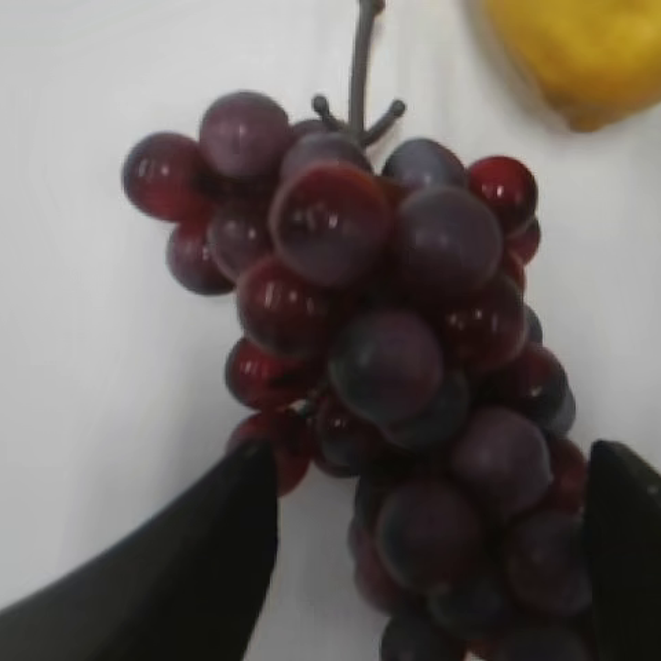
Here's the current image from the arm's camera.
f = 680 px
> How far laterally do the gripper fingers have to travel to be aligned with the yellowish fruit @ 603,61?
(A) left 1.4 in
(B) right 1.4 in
B
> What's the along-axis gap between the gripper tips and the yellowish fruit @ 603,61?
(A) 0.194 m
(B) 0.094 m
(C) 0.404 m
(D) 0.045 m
D
